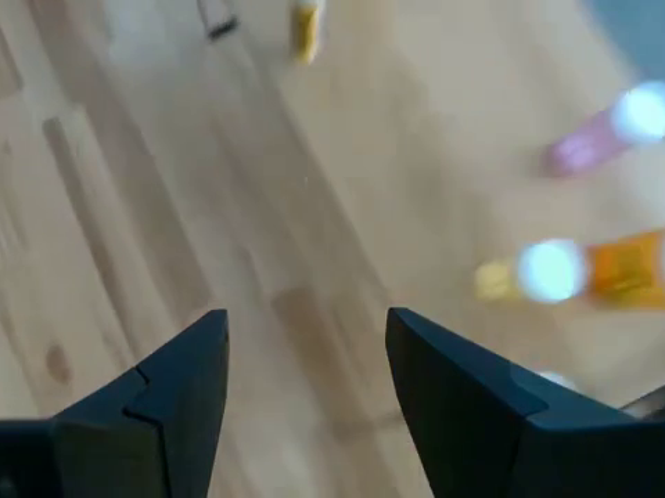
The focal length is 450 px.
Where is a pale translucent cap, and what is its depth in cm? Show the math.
Location: (550, 269)
Edge pixels: (552, 240), (552, 302)
Apparent span = 302 - 240 = 62 px
Actual span ≈ 2.7 cm
Depth = focal length · actual span / apparent span = 450 · 2.7 / 62 = 19.6 cm
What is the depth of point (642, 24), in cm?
31.4
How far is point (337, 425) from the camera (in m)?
0.387
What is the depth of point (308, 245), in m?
0.411
